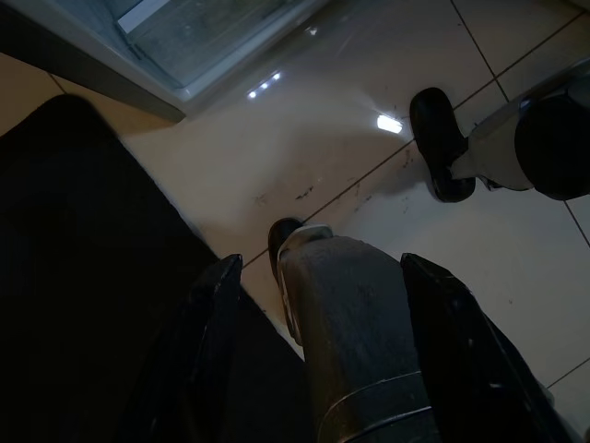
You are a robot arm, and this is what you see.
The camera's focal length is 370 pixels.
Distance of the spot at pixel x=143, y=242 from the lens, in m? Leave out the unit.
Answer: 0.596
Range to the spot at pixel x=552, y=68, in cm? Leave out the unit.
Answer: 60.1
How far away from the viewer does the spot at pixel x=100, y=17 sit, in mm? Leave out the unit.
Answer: 264
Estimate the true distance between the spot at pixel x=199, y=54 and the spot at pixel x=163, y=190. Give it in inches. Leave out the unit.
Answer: 9.3
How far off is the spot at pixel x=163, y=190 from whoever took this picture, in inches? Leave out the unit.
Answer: 23.2
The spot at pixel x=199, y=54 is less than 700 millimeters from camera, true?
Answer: Yes.
